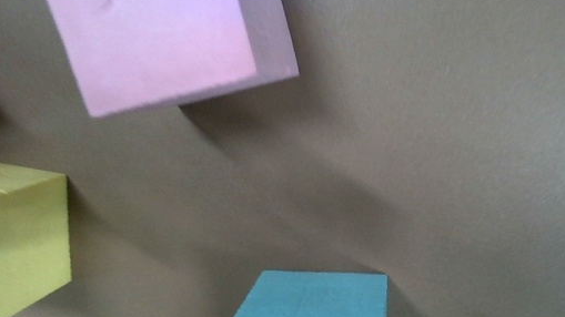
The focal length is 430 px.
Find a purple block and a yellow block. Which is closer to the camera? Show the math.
Purple block: pixel (170, 16), depth ≈ 12.6 cm
Yellow block: pixel (23, 201), depth ≈ 19.1 cm
Comparison: 12.6 < 19.1
Closer to the camera: purple block
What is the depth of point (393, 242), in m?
0.20
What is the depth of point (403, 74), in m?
0.18
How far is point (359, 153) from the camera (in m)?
0.19
